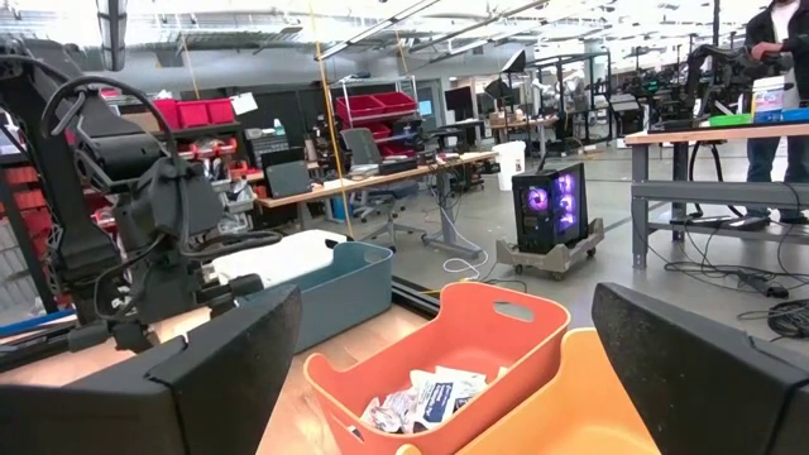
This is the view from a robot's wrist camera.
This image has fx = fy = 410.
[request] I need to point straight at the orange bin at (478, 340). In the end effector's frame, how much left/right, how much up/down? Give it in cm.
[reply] 7 cm to the right / 21 cm down
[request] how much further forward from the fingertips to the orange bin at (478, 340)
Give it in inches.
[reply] 11 in
